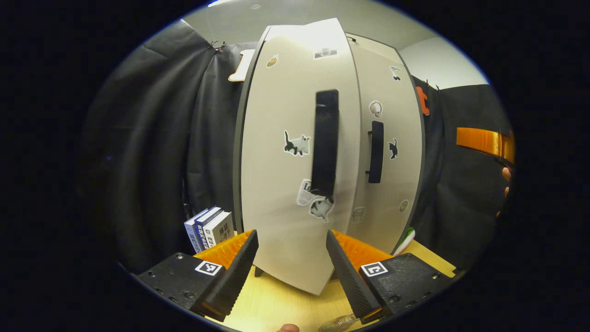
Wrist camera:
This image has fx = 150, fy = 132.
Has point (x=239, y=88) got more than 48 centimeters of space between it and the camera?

Yes

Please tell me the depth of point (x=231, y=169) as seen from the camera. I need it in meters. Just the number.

0.697

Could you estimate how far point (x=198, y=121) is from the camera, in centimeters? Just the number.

59.3

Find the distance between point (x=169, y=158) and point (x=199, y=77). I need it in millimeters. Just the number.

510

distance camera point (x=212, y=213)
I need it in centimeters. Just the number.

46.5

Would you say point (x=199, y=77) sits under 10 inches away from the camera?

No

